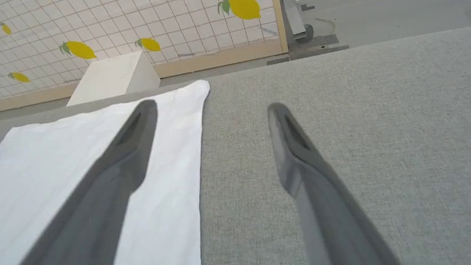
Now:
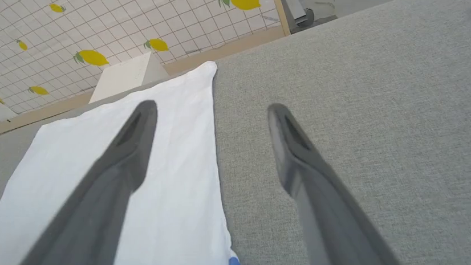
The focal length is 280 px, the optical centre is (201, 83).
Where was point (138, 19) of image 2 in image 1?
[132, 15]
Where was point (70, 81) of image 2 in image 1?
[54, 72]
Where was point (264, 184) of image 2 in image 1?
[251, 243]
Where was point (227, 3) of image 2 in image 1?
[227, 10]
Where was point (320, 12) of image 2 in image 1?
[320, 29]
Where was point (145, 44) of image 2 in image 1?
[137, 42]
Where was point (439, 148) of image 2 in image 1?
[452, 230]
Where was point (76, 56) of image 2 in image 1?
[62, 46]
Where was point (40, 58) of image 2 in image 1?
[24, 44]
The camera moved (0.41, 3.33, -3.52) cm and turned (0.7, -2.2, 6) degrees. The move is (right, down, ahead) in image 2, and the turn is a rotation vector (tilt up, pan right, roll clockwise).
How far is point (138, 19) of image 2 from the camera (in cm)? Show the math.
Match in image 1: (132, 15)
Lens distortion: small
Without the rotation = (132, 15) rotated by (-0.7, 2.2, -6) degrees = (137, 26)
Parallax in y = 26 - 19 = 7 px, too small to triangulate
Depth ≈ 91.9 cm
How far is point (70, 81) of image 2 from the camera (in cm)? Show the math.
Match in image 1: (54, 72)
Lens distortion: small
Without the rotation = (54, 72) rotated by (-0.7, 2.2, -6) degrees = (67, 90)
Parallax in y = 90 - 81 = 9 px, too small to triangulate
Depth ≈ 114.7 cm
